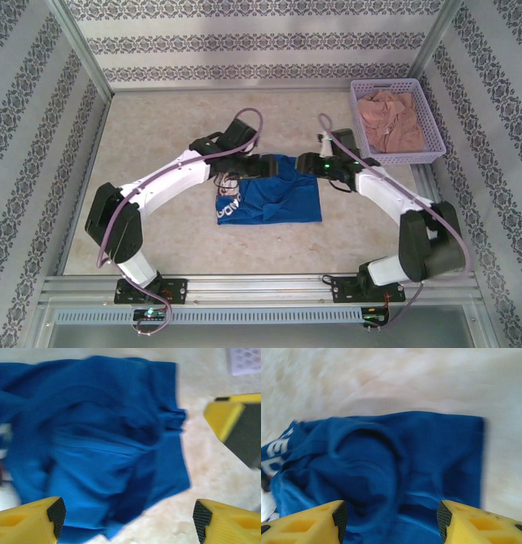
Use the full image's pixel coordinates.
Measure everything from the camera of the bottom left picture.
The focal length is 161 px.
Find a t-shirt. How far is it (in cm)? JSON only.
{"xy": [93, 442], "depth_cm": 16.2}
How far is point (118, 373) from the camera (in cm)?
20.7
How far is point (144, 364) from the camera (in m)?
0.235
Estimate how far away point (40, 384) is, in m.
0.176
